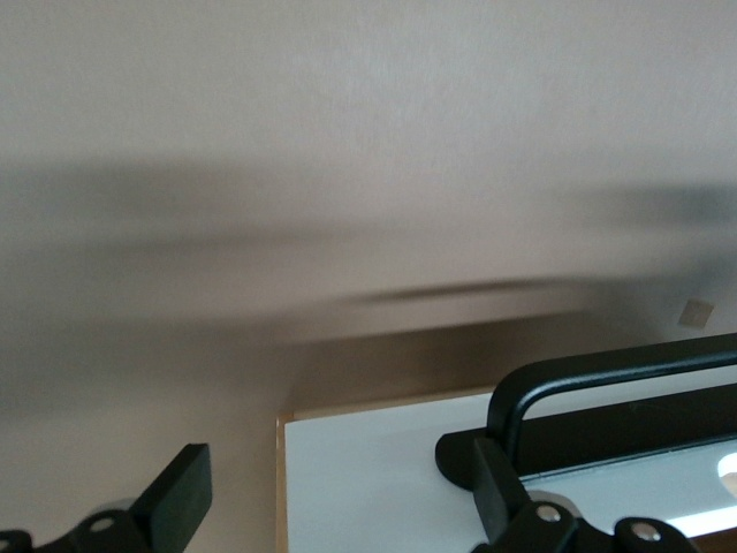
Estimate how far from the lens the handle near (x=622, y=375) is. 7.6 inches
How much distance separates the camera from the surface at (x=174, y=85)? 9.5 inches
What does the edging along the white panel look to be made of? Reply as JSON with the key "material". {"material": "wood"}
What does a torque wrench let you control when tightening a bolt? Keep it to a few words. The tightening torque applied
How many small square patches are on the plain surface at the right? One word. One
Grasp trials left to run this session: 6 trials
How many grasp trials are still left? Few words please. 6 trials
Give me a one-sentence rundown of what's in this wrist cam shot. Black gripper parts near a white panel with a light wood-coloured edge and a black bar handle, in front of a plain beige-grey surface with soft shadows.
